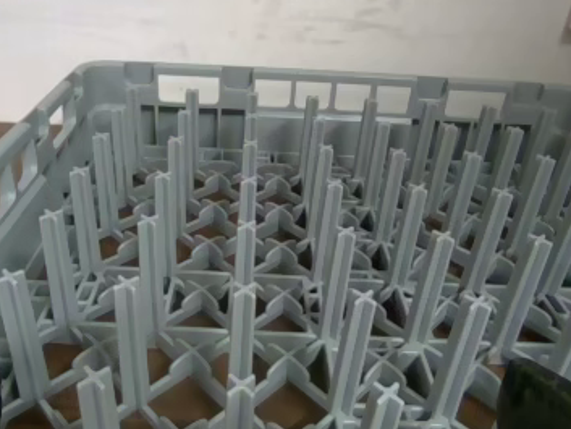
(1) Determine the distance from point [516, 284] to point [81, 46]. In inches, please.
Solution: approximately 19.5 inches
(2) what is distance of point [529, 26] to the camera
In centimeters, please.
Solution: approximately 57.4 centimeters
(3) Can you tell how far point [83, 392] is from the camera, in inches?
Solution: approximately 7.1 inches
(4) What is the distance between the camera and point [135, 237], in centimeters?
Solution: approximately 38.7 centimeters
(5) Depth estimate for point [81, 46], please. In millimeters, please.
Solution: approximately 564 millimeters
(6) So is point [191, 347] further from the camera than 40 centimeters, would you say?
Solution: no
